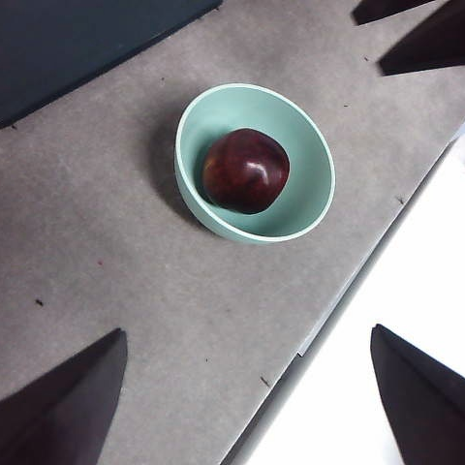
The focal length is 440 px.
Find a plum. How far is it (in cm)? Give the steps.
Pixel: (245, 170)
Edge pixels: (208, 151), (281, 191)
Span in pixels = √((281 − 208)² + (191 − 151)²) = 83 px
Actual span ≈ 5.9 cm
Depth = focal length × actual span / span in pixels = 440 × 5.9 / 83 = 31.3 cm
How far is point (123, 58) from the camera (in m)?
0.347
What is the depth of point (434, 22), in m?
0.149
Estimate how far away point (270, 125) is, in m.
0.350
